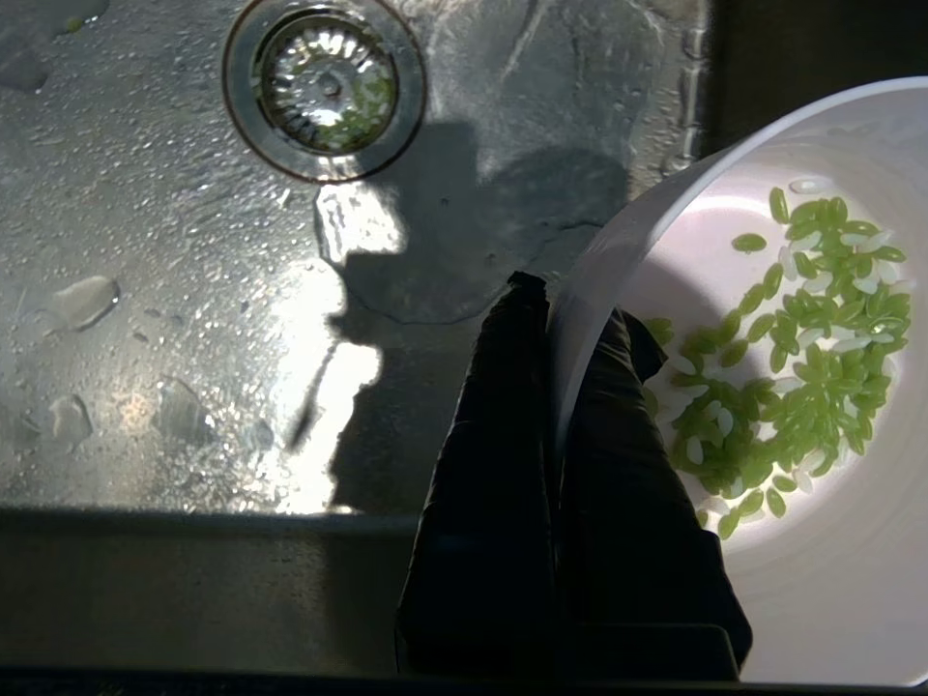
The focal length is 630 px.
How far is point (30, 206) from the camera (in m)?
0.36
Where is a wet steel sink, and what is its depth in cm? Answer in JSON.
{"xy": [106, 289], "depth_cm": 37.4}
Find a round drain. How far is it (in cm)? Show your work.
Location: (324, 87)
Edges: (225, 90), (423, 90)
Apparent size = 423 − 225 = 198 px
Physical size ≈ 11.7 cm
Distance = focal length × physical size / apparent size = 630 × 11.7 / 198 = 37.2 cm
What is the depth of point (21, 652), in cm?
36.2
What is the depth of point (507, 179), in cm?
39.7
